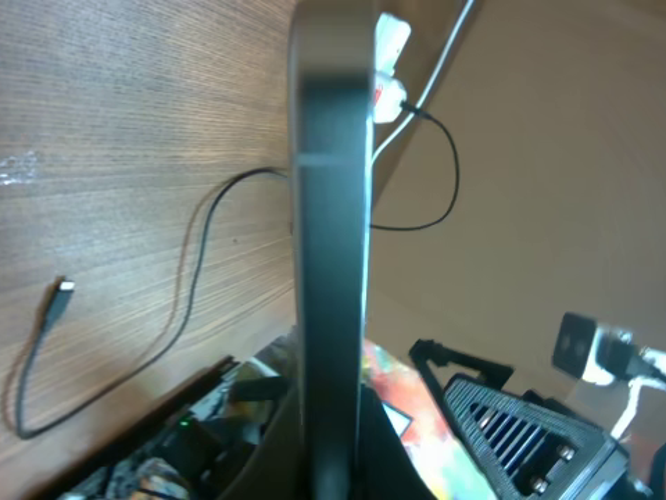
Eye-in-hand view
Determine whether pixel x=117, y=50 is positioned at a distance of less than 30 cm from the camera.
yes
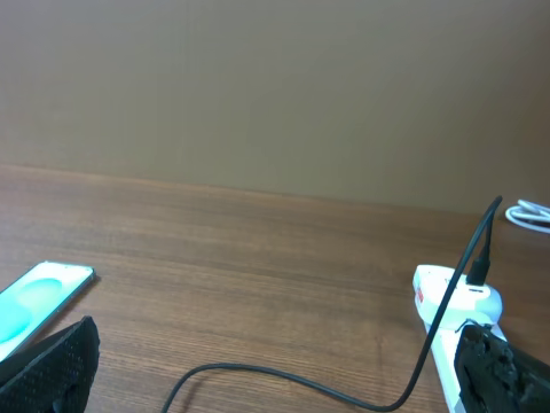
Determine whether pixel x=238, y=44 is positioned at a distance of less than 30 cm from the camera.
no
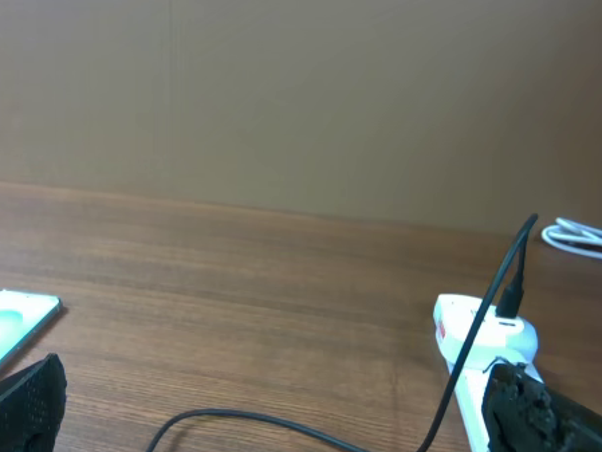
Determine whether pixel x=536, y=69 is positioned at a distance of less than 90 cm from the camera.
yes
